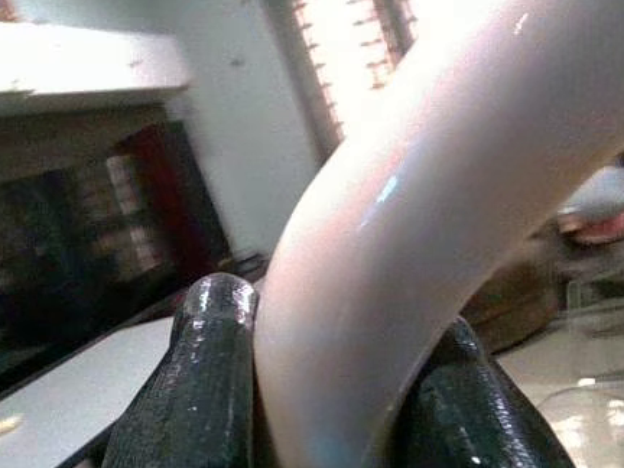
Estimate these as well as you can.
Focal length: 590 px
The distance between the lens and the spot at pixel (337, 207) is 2.5 in.
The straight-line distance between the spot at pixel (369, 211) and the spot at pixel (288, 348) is 0.7 in.
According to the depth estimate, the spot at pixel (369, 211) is 2.4 in from the camera.
